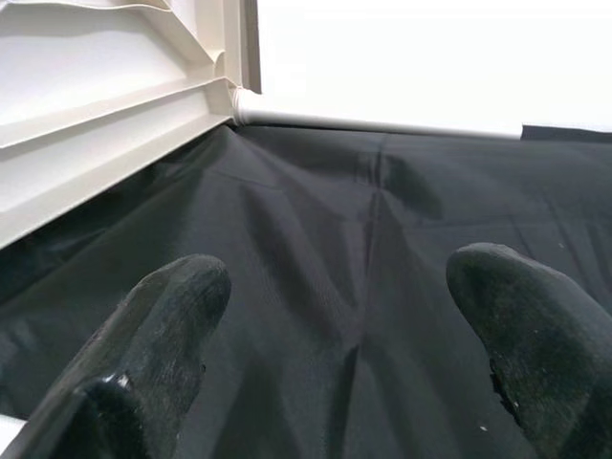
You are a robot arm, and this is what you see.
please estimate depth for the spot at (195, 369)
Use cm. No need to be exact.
8

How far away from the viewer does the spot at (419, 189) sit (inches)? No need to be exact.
13

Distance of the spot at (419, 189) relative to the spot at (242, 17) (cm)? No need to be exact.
36

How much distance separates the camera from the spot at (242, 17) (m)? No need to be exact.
0.51

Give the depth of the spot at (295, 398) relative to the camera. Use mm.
147

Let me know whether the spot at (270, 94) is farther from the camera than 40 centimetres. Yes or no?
Yes.

